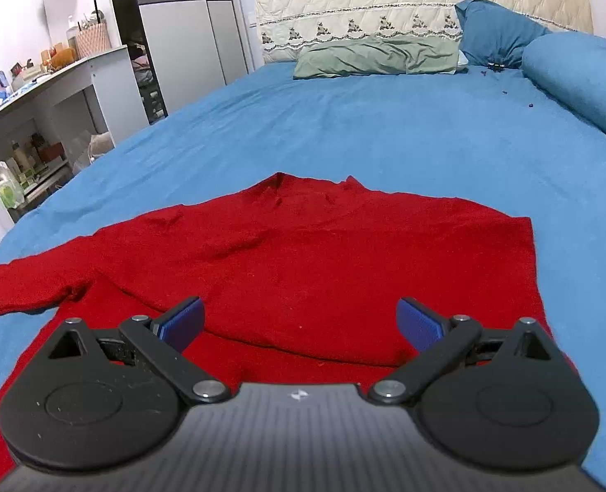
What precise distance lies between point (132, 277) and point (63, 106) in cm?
106.2

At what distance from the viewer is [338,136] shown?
486mm

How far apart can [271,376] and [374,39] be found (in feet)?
4.141

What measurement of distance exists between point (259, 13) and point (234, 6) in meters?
0.268

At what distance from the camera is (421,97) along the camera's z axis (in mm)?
631

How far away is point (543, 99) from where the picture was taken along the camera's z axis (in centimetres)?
56.8

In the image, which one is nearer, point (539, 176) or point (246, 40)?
point (539, 176)

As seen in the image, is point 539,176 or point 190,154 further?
point 190,154

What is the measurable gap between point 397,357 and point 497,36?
50.07 inches

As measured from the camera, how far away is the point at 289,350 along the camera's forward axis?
0.194m

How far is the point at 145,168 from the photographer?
51.6 cm

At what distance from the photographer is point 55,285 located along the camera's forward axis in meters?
0.280

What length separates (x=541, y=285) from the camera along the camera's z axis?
0.190 m

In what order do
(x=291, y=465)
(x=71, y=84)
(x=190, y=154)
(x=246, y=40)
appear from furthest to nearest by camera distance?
1. (x=246, y=40)
2. (x=71, y=84)
3. (x=190, y=154)
4. (x=291, y=465)

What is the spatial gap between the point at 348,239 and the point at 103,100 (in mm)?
916

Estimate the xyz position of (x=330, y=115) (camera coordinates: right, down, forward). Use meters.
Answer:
(0.056, -0.268, 0.590)

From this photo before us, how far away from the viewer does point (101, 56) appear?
65.9 centimetres

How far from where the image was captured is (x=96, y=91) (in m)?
0.687

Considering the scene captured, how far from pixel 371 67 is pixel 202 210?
0.847 metres

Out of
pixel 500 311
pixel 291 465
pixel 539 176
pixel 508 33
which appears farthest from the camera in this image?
pixel 508 33

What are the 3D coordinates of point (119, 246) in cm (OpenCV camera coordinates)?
(-21.9, 0.3, 32.0)

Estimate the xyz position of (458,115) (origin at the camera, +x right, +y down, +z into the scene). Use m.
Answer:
(0.308, -0.253, 0.508)
